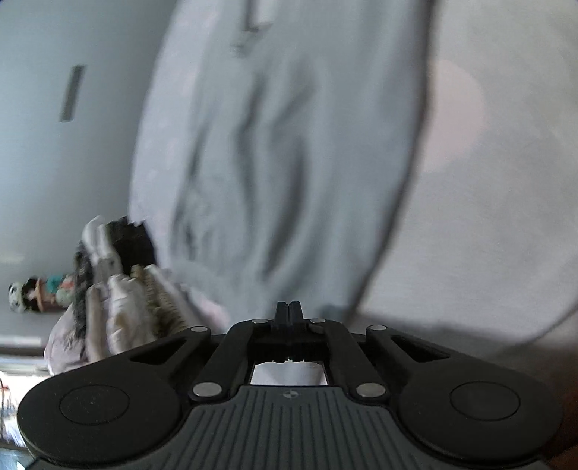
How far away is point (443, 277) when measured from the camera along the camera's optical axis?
11.5 cm

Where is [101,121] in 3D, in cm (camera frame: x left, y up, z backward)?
(134.3, 82.4, -153.0)

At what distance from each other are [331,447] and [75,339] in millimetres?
1780

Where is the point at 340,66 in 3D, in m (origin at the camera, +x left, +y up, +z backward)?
(-0.033, 0.110, -0.155)

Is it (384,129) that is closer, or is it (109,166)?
(384,129)

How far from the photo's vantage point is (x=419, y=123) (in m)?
0.124

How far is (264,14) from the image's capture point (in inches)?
9.00

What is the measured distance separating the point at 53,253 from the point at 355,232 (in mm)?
2366

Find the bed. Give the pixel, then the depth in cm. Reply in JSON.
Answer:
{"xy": [493, 217], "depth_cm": 9.7}

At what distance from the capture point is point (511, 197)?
0.090 m

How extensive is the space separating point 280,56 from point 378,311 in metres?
0.211

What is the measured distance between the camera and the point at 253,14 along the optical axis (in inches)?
9.80

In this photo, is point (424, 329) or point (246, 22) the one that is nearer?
point (424, 329)

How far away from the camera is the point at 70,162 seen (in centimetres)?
149.3

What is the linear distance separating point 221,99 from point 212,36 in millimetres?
186

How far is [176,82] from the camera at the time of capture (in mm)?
515

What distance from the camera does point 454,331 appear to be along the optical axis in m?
0.106

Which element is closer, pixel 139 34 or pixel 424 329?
pixel 424 329

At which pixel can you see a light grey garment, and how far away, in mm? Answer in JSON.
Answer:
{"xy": [289, 150], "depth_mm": 192}
